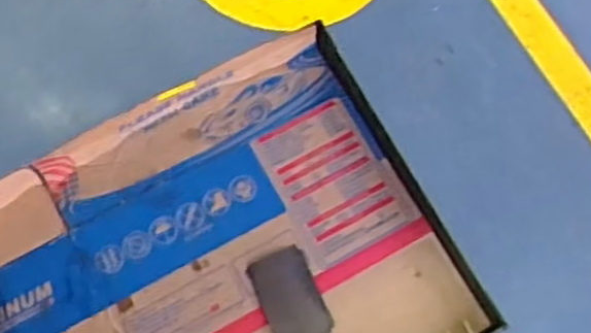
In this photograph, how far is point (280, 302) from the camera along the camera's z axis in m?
0.951

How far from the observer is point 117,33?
6.583 feet

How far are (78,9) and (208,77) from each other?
3.668 ft

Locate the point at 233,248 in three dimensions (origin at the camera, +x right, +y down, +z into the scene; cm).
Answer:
(-7.7, 10.2, 97.2)

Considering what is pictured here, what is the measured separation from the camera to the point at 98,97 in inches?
77.77

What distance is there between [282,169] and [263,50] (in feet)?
0.522

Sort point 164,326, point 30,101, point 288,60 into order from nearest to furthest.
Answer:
point 164,326
point 288,60
point 30,101

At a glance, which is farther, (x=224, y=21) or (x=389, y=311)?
(x=224, y=21)

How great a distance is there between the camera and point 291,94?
1.034 metres

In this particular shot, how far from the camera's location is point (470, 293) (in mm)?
961

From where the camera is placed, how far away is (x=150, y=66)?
6.571ft

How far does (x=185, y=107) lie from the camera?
3.367 feet

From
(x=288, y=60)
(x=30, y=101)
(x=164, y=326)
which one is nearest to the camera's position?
(x=164, y=326)

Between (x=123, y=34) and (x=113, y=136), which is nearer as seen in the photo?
(x=113, y=136)

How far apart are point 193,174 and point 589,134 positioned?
4.313 feet

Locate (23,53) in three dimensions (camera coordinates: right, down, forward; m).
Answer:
(-0.682, -0.283, 1.969)

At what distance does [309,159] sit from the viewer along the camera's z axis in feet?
3.314

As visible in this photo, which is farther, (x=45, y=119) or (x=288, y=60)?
(x=45, y=119)

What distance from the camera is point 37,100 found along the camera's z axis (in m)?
1.977

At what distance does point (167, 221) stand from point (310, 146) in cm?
20.5

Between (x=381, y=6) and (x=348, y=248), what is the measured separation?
118.6 cm

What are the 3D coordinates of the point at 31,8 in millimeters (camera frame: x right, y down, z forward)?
(-662, -395, 1975)

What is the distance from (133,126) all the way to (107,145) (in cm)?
4.1
